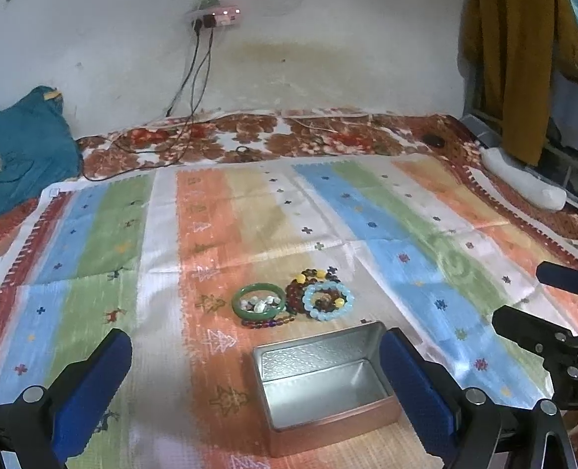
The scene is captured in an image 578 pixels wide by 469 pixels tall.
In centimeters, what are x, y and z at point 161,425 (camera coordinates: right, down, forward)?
(-12.2, 18.9, 23.8)

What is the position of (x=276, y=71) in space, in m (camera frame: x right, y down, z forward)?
(-0.033, -0.606, 1.017)

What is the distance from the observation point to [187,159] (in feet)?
2.75

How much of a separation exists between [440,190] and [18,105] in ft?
4.84

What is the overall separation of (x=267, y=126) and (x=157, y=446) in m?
0.99

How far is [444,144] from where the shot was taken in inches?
42.06

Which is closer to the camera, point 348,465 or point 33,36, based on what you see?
point 348,465

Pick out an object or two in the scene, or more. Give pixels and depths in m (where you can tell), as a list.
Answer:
- teal garment [18,153]: 0.647 m
- green bangle [258,300]
- light blue bead bracelet [326,300]
- empty open metal tin [325,378]: 0.306 m
- floral bedspread [300,133]: 1.009 m

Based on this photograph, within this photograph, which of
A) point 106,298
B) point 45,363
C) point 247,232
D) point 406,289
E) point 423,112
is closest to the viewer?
point 45,363

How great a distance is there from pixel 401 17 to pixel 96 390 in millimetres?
1429

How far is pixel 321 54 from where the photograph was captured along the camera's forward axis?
3.340 feet

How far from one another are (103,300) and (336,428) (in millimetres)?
355

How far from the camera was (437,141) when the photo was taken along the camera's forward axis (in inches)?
42.58

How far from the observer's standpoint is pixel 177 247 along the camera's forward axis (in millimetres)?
496

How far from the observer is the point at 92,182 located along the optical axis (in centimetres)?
70.8

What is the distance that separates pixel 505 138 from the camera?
936 millimetres

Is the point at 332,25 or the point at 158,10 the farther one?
the point at 332,25

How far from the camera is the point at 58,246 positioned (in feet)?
1.54
